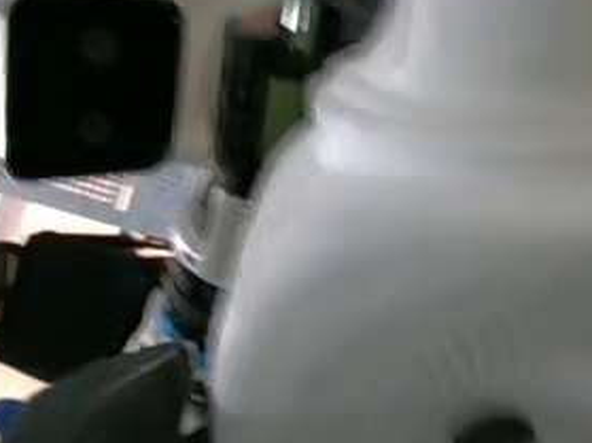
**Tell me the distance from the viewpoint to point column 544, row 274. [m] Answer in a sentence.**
The range from the camera to point column 544, row 274 is 0.075 meters.

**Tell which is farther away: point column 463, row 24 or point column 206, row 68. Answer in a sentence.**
In terms of distance to the camera, between point column 463, row 24 and point column 206, row 68 the larger belongs to point column 206, row 68.

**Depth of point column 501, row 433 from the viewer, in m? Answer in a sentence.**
Seen from the camera, point column 501, row 433 lies at a depth of 0.084 meters.

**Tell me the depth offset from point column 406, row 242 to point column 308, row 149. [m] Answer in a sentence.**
The distance from the camera to point column 308, row 149 exceeds that to point column 406, row 242 by 0.022 meters.

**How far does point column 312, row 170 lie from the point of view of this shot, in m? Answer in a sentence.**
The range from the camera to point column 312, row 170 is 0.092 meters.

